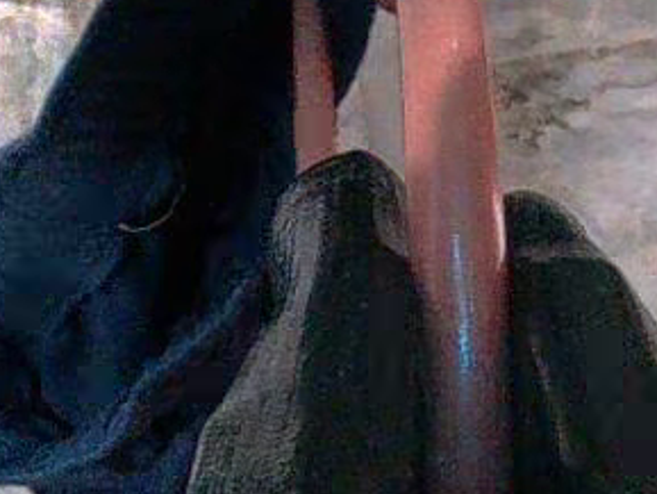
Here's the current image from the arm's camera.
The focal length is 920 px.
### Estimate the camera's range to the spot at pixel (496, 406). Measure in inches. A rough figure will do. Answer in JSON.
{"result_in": 3}

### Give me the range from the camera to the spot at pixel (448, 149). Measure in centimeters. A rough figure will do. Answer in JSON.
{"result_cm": 8}

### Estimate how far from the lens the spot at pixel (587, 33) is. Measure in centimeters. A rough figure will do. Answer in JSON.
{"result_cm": 126}

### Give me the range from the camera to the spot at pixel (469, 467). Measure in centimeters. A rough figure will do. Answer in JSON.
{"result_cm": 7}

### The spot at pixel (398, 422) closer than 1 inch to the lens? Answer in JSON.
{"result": false}

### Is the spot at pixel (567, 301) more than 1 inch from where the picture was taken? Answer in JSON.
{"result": true}

